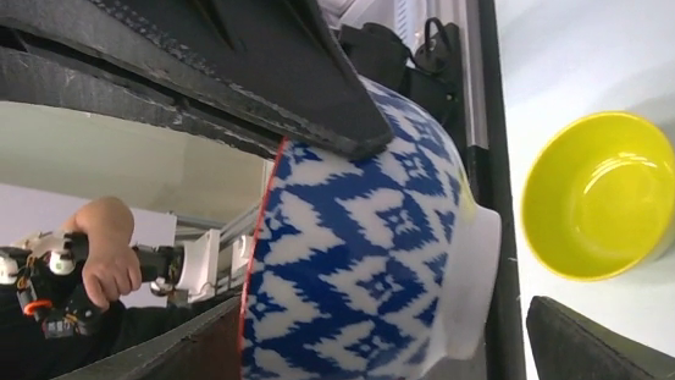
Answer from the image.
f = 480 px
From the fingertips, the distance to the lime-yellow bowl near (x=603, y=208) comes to 0.255 metres.
